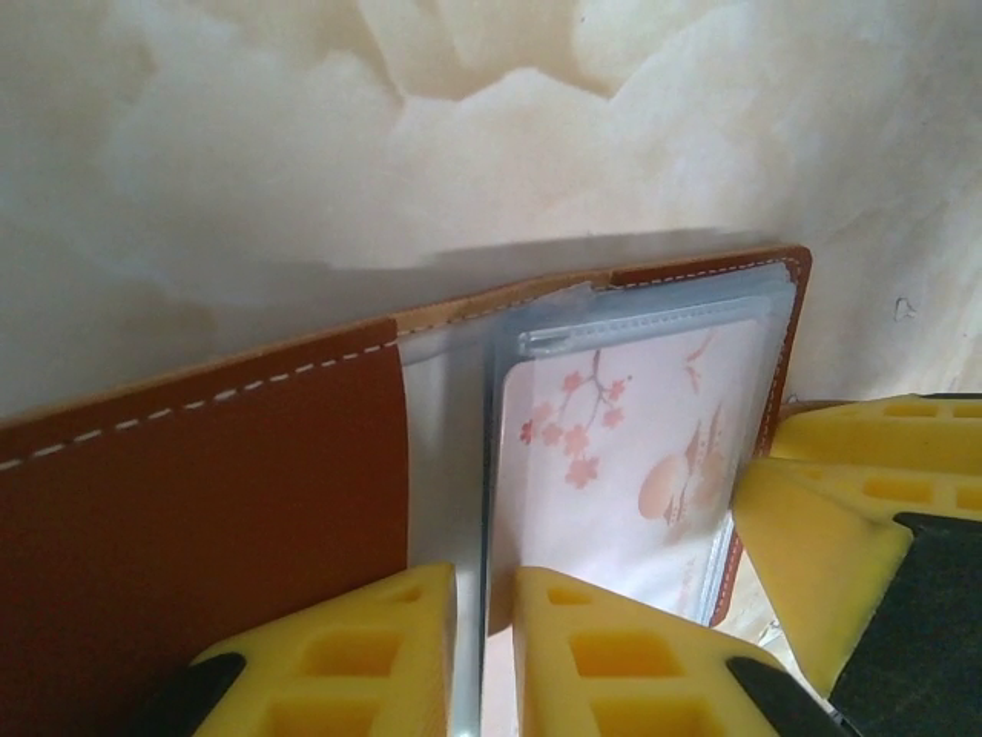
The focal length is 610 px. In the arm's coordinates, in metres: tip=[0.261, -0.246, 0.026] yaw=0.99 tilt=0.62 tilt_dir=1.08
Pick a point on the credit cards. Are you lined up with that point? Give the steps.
Credit cards: at (629, 446)
Where the gripper would land, going straight down: (480, 588)
Offset right in the image ≈ 0.028 m
Offset up in the image ≈ 0.017 m
Image right, in the arm's axes = (cos(yaw), sin(yaw)) = (cos(0.99), sin(0.99)) = (0.549, 0.836)
Image up, in the arm's axes = (-sin(yaw), cos(yaw)) = (-0.836, 0.549)
Move = offset right * image right + offset up * image up = 0.028 * (0.549, 0.836) + 0.017 * (-0.836, 0.549) = (0.001, 0.033) m
Goal = tip + move = (0.261, -0.246) + (0.001, 0.033) = (0.262, -0.213) m
Length of the move = sqrt(0.001^2 + 0.033^2) = 0.033 m
Lined up (within 0.02 m)? 0.033 >= 0.02, so no
